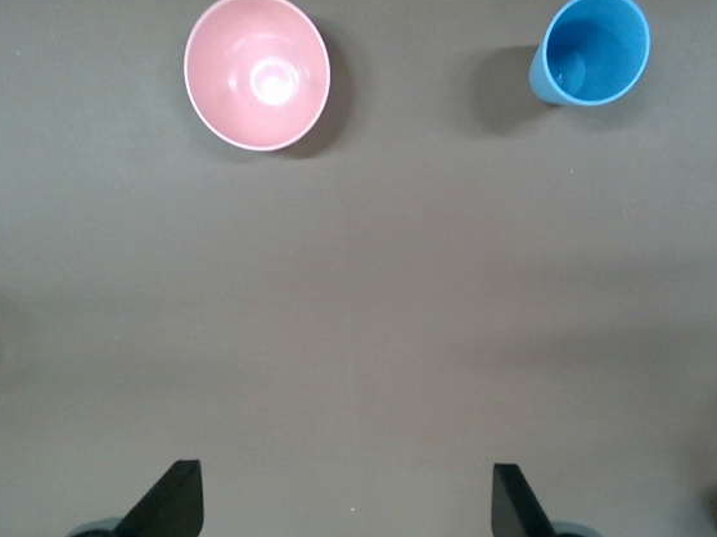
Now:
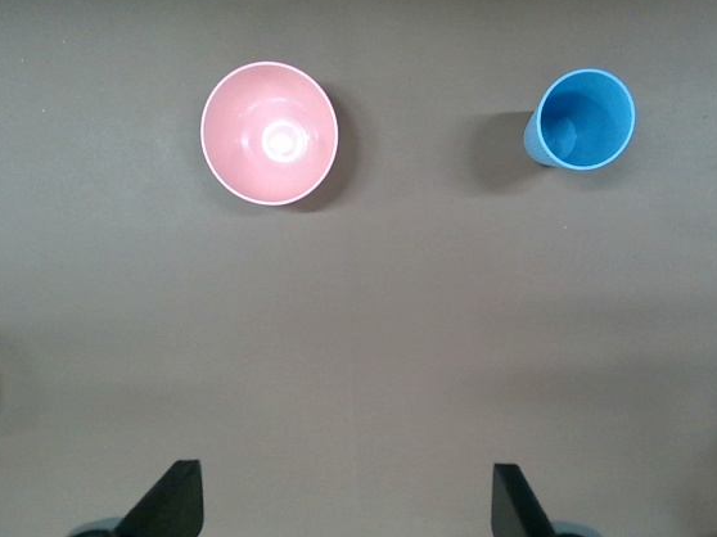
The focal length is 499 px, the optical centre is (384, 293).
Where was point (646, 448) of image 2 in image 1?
[651, 399]
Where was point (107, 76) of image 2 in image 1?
[83, 13]
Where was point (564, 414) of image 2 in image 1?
[568, 365]
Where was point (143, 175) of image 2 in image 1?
[128, 121]
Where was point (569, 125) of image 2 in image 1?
[578, 58]
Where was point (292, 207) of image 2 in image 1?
[284, 153]
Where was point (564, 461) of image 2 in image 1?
[567, 412]
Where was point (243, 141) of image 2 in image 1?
[231, 83]
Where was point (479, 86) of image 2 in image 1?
[482, 18]
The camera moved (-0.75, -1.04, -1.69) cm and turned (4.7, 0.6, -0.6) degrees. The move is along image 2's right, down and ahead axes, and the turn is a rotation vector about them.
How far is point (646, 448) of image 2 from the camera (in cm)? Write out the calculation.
Same point in image 1: (651, 399)
Lens distortion: small
With the camera's turn undone = (651, 399) rotated by (-4.7, -0.6, 0.6) degrees = (649, 445)
Parallax in x = 649 - 646 = 3 px, too small to triangulate
Estimated depth ≈ 57.3 cm
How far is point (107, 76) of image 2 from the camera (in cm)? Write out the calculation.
Same point in image 1: (83, 13)
Lens distortion: small
With the camera's turn undone = (83, 13) rotated by (-4.7, -0.6, 0.6) degrees = (91, 60)
Parallax in x = 91 - 107 = -16 px
Pixels from centre = 91 - 384 = -293 px
Depth = (focal length × move right - pixels from centre × move ahead) / parallax = (499 × (-0.75) - (-293) × (-1.69)) / (-16) = (-374.25 - 495.17) / (-16) = -869.42 / (-16) = 54.3 cm
